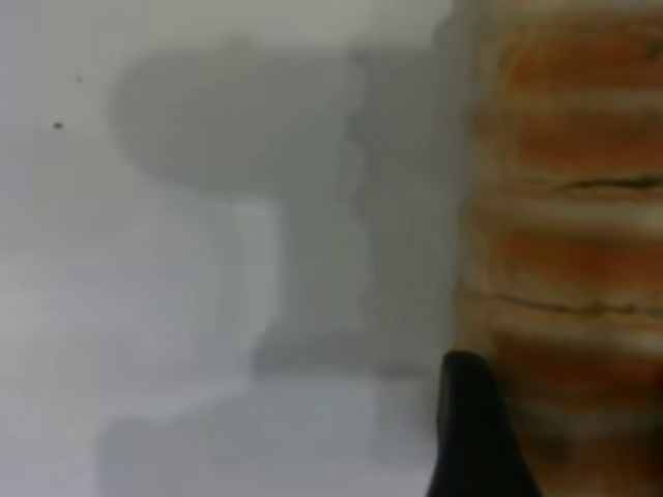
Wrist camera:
Q: distance camera pixel (445, 90)
I need it in cm.
A: 14.0
Q: From the camera's point of view, how much farther is pixel (363, 291) than pixel (567, 246) in cm?
A: 3.0
Q: Give the depth of pixel (48, 170) relative to the camera. I need it in cm.
A: 13.4
